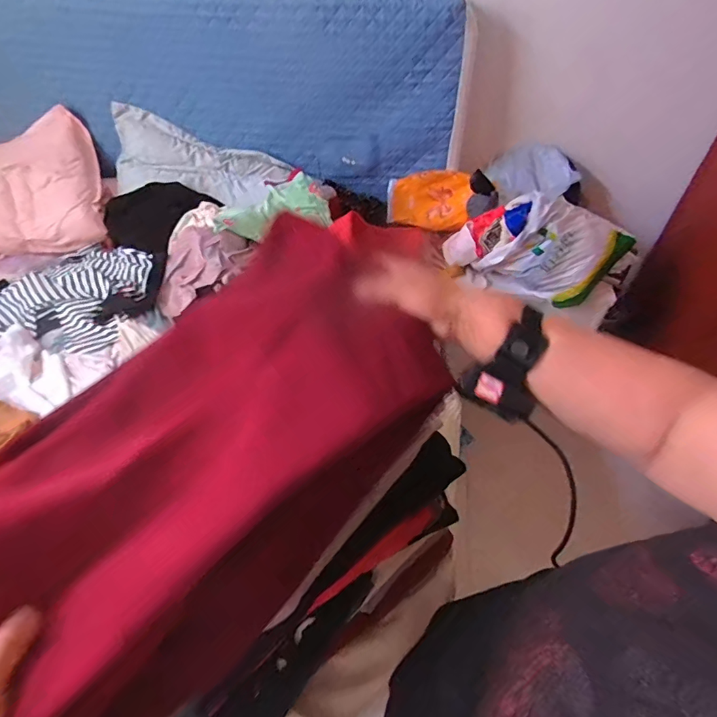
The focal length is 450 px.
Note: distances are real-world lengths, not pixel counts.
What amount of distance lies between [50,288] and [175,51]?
0.841m

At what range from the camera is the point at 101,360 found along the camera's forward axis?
105.6 cm

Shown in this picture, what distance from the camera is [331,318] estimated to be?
1.469ft

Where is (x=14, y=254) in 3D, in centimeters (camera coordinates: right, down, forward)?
(-114.3, -34.6, 149.5)

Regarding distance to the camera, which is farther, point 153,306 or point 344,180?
point 344,180

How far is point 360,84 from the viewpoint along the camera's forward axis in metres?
1.309

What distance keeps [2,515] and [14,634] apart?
0.085 meters

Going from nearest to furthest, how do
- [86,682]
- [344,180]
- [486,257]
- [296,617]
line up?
[86,682] → [296,617] → [486,257] → [344,180]

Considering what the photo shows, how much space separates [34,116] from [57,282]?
764mm

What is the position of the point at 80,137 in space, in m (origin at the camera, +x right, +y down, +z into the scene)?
(-0.914, -0.727, 1.478)

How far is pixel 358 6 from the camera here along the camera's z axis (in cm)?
121.6

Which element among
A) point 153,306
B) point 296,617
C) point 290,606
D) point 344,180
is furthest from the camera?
point 344,180

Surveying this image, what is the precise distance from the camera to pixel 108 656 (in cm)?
35.6

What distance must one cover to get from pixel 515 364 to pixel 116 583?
0.400 meters

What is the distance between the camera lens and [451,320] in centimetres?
44.2

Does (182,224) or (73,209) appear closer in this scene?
(182,224)

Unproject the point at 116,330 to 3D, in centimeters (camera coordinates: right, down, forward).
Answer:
(-59.2, -6.8, 110.3)

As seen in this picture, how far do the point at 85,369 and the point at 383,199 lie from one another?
3.289 feet

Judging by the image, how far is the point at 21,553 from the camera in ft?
1.139

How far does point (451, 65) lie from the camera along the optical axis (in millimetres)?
1271

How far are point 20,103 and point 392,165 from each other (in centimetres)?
127.4

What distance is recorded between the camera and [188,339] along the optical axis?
44.1 centimetres

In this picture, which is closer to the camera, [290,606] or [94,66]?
[290,606]
